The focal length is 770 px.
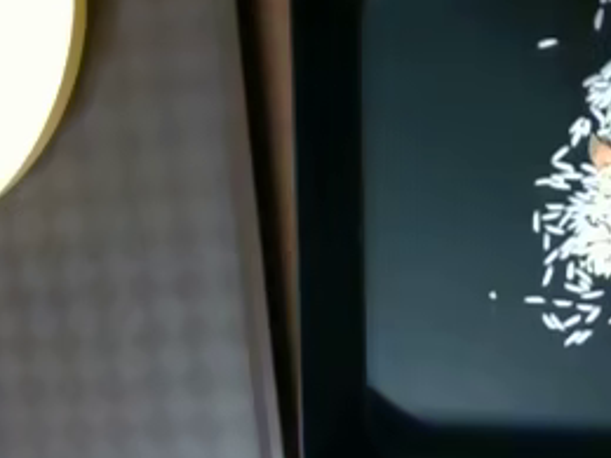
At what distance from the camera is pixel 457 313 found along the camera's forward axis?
0.823ft

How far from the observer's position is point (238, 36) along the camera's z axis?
271 mm

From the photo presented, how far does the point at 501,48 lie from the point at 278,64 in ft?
0.249

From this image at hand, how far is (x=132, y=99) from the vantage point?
11.28 inches

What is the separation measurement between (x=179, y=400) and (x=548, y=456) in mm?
134

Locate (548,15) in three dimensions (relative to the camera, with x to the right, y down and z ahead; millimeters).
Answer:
(77, -68, 238)

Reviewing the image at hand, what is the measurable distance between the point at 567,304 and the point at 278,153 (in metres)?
0.111

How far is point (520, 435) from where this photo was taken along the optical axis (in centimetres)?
24.5

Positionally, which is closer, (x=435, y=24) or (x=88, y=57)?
(x=435, y=24)

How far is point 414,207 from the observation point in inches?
10.02

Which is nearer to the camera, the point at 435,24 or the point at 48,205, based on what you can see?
the point at 435,24

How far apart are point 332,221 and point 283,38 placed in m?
0.067

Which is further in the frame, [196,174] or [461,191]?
[196,174]

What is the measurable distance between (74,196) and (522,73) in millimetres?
166

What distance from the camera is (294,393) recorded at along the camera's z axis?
0.271 meters

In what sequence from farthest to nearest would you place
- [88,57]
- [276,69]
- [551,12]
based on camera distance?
[88,57] > [276,69] > [551,12]

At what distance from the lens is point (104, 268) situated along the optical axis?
0.293 m

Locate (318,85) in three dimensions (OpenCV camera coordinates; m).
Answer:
(0.005, -0.044, 0.243)

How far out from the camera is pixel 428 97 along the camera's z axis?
0.826 ft

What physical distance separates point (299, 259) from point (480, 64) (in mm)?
86

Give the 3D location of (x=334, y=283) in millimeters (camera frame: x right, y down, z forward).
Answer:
(10, 18, 250)

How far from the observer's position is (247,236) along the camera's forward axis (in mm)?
274

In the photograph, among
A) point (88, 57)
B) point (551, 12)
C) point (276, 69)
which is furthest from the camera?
point (88, 57)
